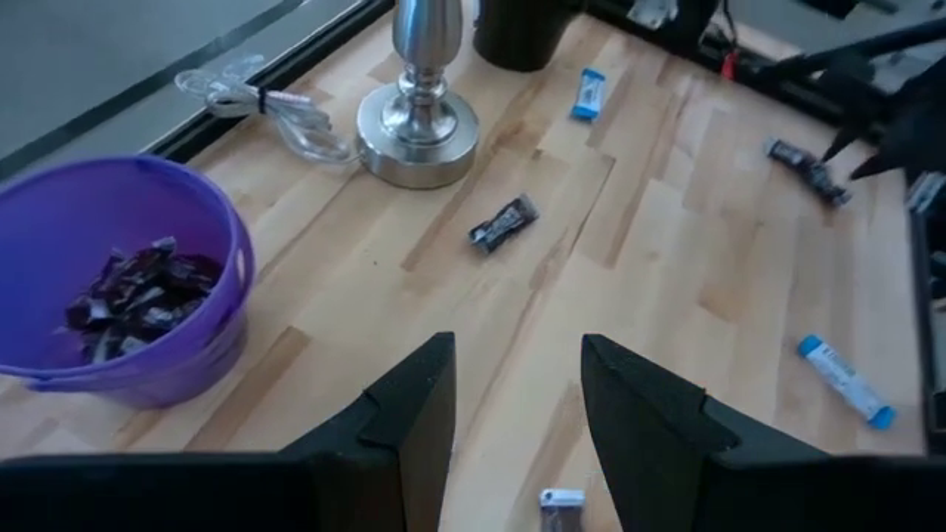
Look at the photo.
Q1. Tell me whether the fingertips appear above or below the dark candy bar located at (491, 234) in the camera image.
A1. Below.

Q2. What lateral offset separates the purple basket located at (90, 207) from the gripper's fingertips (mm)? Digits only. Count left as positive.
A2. +266

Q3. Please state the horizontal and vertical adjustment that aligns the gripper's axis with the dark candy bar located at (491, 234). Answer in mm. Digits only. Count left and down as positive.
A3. [-2, +66]

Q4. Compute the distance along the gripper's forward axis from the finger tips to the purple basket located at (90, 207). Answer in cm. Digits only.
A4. 21.0

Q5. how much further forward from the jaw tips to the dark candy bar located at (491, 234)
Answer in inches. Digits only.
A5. 13.3

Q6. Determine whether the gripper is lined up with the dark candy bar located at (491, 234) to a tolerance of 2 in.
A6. No.

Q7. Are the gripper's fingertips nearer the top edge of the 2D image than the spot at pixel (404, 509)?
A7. Yes.

